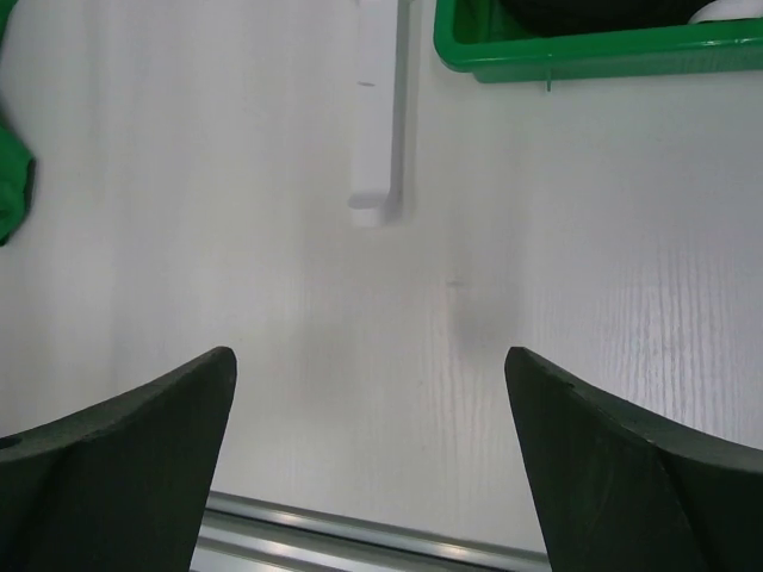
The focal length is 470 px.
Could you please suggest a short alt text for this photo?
Gripper above a pale work surface

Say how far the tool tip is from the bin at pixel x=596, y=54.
19.6 centimetres

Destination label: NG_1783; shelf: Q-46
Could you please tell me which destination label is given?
The destination label given is NG_1783.

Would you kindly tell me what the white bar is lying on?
The pale, flat surface

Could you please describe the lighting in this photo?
The lighting is rather dim and soft, with faint reflections on the surface.

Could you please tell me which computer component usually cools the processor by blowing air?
A fan

